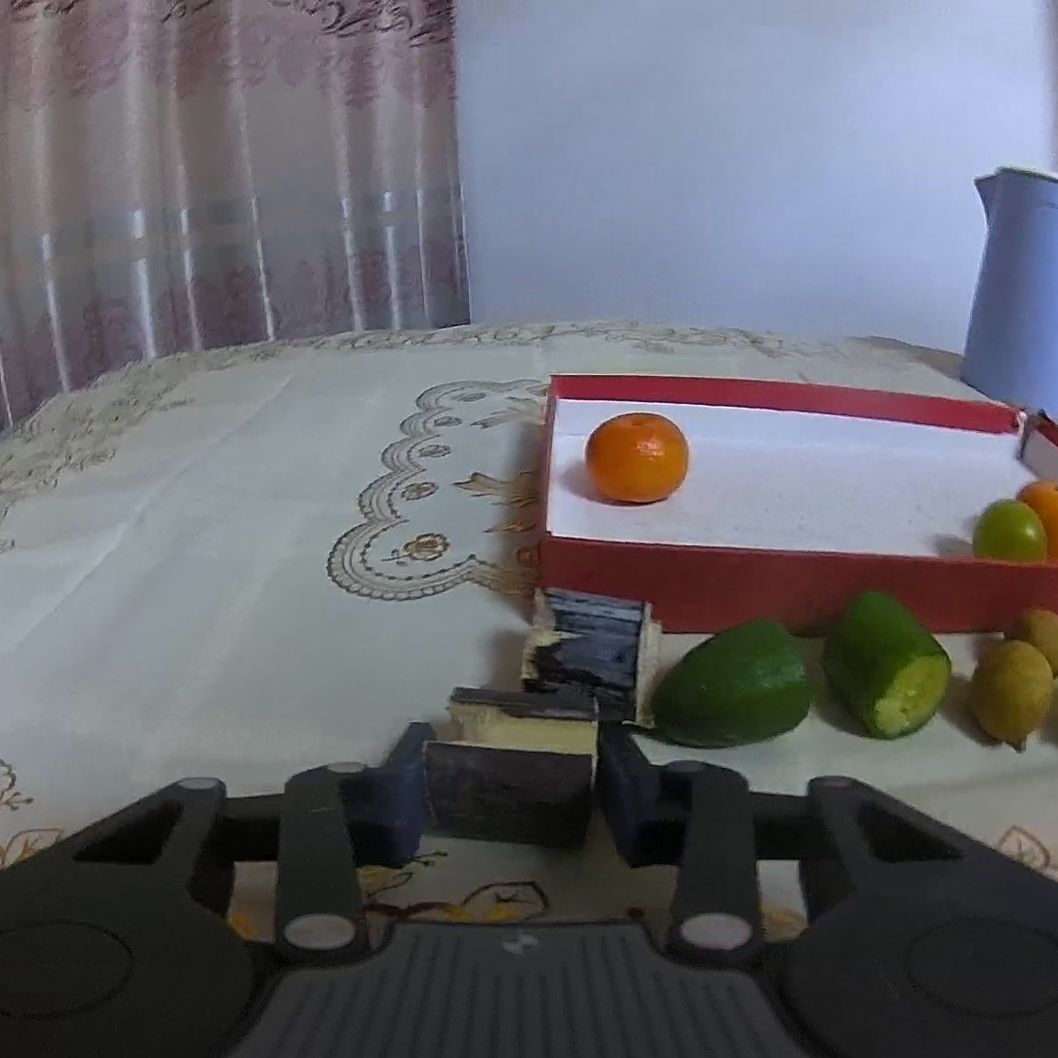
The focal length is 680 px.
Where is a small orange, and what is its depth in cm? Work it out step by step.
Pixel: (636, 456)
Opposite edges: (585, 457), (687, 457)
Size in the image = 687 - 585 = 102 px
Physical size ≈ 4.4 cm
Distance = focal length · physical size / size in the image = 680 · 4.4 / 102 = 29.3 cm
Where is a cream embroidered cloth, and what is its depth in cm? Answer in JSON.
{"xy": [248, 562], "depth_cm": 25.8}
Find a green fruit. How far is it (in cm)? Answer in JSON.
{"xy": [882, 659], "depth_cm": 16.2}
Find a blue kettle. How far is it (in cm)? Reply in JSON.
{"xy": [1043, 349], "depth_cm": 43.9}
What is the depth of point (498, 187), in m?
1.161
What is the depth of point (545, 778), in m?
0.128
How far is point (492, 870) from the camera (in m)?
0.136
